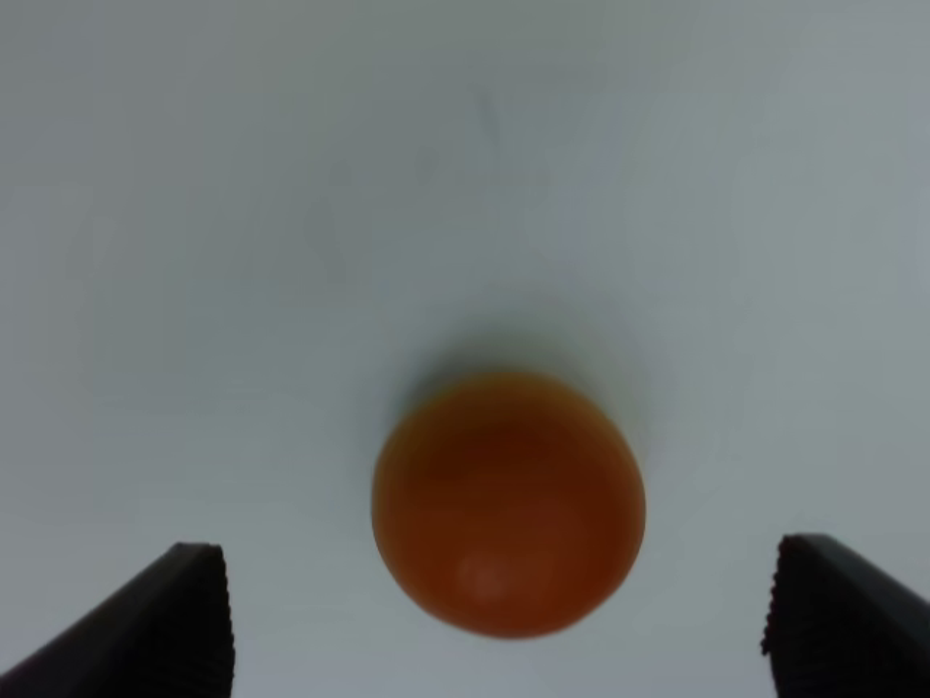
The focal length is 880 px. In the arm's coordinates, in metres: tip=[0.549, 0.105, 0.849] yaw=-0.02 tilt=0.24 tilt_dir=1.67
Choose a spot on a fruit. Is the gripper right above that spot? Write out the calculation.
Fruit: pixel (507, 502)
Going straight down, the gripper lands at: (496, 419)
Offset right in the image: about 0.002 m
Offset up in the image: about -0.018 m
Image right, in the arm's axes = (cos(yaw), sin(yaw)) = (cos(-0.02), sin(-0.02)) = (1.000, -0.020)
Image up, in the arm's axes = (-sin(yaw), cos(yaw)) = (0.020, 1.000)
Move = offset right * image right + offset up * image up = 0.002 * (1.000, -0.020) + (-0.018) * (0.020, 1.000) = (0.002, -0.018) m
Target = tip + move = (0.549, 0.105) + (0.002, -0.018) = (0.551, 0.087) m
Length of the move = sqrt(0.002^2 + (-0.018)^2) = 0.018 m
Lined up (within 0.02 m)? 0.018 < 0.02, so yes
